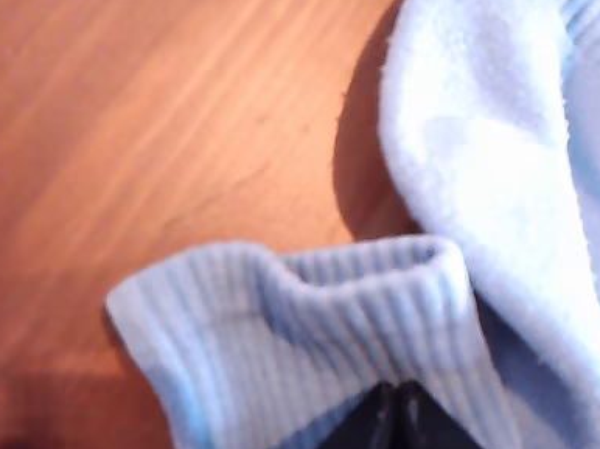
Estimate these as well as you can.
I'd like the distance from the camera to point (167, 156). (Unit: metres) Round it. -> about 0.14 meters
Tell me the distance between the camera and the blue sock at pixel (319, 339). (Unit: metres) Round it. -> about 0.12 meters
Let me know the depth of point (505, 126). (Unit: metres) Round it. -> about 0.13 meters
What is the distance between the camera and point (232, 401)? (Unit: metres) Round it. -> about 0.12 meters
